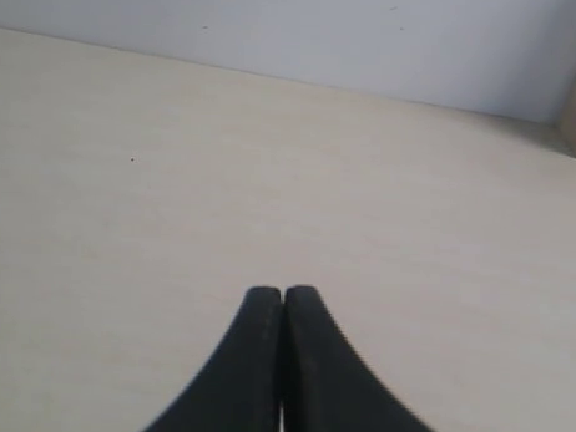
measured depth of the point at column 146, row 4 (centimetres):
62.8
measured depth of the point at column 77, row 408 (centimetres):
31.3
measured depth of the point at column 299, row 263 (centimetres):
42.1
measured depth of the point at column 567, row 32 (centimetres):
60.4
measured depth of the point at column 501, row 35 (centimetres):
61.1
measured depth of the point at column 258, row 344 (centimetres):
9.3
